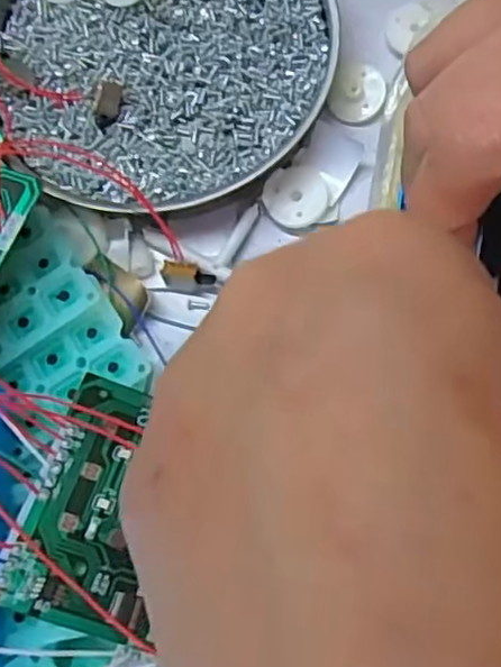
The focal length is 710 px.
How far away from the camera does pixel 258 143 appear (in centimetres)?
26.4

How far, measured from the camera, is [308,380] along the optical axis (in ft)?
0.345

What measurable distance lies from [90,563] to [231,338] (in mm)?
124

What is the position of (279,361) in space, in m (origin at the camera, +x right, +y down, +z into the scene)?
(0.004, 0.004, 0.109)

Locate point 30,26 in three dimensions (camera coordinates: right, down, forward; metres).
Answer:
(-0.087, -0.121, 0.276)

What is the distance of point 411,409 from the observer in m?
0.097

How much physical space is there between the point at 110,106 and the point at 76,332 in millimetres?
88

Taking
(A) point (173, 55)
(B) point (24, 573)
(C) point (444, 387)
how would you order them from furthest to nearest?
1. (A) point (173, 55)
2. (B) point (24, 573)
3. (C) point (444, 387)

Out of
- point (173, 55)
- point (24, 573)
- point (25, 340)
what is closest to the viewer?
point (24, 573)

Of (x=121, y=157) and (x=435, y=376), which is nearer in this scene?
(x=435, y=376)

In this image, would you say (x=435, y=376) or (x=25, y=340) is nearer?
(x=435, y=376)

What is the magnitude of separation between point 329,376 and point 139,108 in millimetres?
200

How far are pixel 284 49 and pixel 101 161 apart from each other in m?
0.082

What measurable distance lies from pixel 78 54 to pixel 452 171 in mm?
188

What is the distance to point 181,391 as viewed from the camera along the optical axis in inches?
4.75

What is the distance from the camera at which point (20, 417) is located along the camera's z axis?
22.3cm

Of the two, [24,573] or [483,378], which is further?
[24,573]

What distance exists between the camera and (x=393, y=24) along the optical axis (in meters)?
0.262

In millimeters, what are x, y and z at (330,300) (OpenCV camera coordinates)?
(12, -5, 110)

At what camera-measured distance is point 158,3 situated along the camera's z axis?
269mm

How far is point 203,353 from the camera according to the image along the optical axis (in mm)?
119

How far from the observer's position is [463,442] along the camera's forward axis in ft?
0.306

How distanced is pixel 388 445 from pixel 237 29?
218 millimetres
